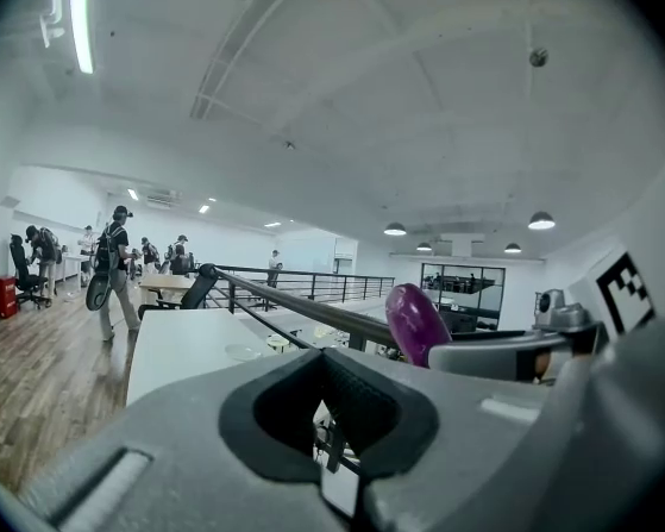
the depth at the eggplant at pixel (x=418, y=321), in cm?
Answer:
14.4 cm
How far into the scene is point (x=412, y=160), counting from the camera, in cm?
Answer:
334.5 cm
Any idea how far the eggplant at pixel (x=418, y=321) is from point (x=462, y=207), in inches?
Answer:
252.3 in
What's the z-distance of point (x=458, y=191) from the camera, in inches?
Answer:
160.6 in
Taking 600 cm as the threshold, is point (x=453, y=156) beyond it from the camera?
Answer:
nope
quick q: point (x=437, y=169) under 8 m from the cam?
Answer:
yep
